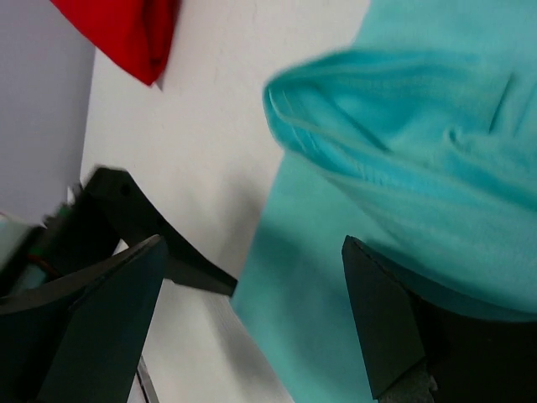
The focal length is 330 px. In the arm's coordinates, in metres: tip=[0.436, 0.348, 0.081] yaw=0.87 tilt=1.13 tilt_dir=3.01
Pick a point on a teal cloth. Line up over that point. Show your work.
Teal cloth: pixel (405, 129)
Going straight down, the gripper lands at: (324, 236)
Gap right in the picture ~ 0.046 m
Gap up in the picture ~ 0.051 m
Picture right, in the arm's axes = (cos(yaw), sin(yaw)) = (cos(0.87), sin(0.87)) = (0.645, 0.764)
Picture up, in the arm's axes = (-sin(yaw), cos(yaw)) = (-0.764, 0.645)
Move = gap right * picture right + gap up * picture up = 0.046 * (0.645, 0.764) + 0.051 * (-0.764, 0.645) = (-0.009, 0.068) m
Target = tip + move = (0.436, 0.348) + (-0.009, 0.068) = (0.427, 0.416) m
Length of the move = sqrt((-0.009)**2 + 0.068**2) = 0.069 m
Lined up before the move (within 0.02 m)? 0.069 >= 0.02, so no
